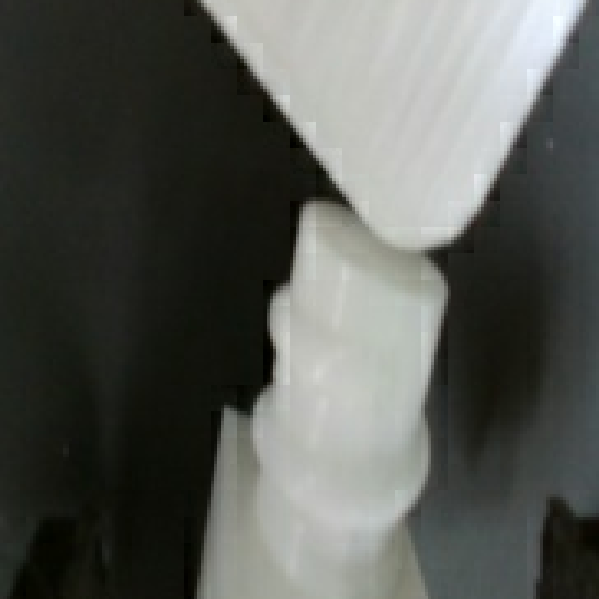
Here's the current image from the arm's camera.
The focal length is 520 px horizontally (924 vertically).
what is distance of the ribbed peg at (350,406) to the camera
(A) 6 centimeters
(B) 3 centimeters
A

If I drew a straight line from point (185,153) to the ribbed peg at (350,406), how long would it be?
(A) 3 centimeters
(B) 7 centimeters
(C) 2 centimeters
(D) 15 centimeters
A

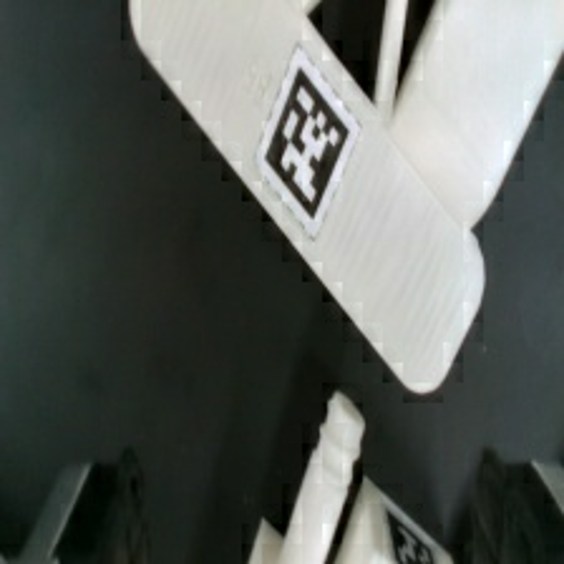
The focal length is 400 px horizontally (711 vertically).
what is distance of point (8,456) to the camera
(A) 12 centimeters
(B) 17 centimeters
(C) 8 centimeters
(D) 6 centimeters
B

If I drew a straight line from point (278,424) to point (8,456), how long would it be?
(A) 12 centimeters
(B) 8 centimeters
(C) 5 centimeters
A

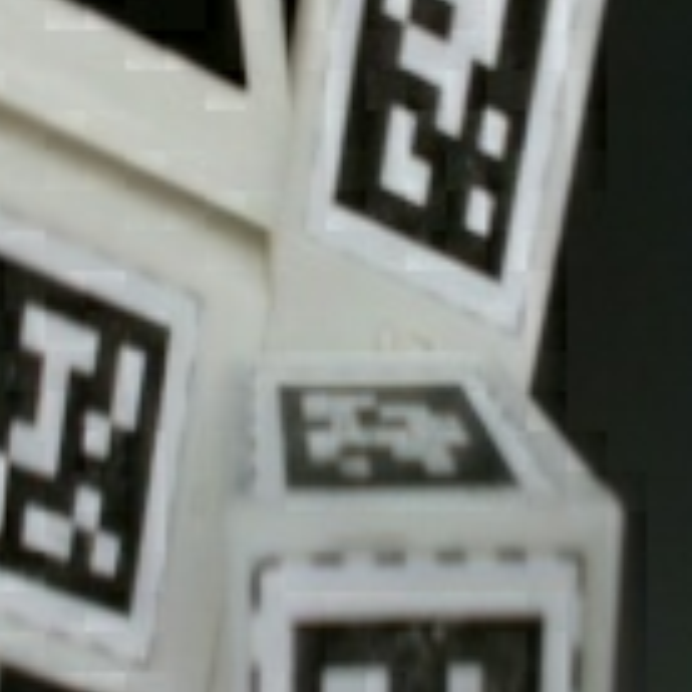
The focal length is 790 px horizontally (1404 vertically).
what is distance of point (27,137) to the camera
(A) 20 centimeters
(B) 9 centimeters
B

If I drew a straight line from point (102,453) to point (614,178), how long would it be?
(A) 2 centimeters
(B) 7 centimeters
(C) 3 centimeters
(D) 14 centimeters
D

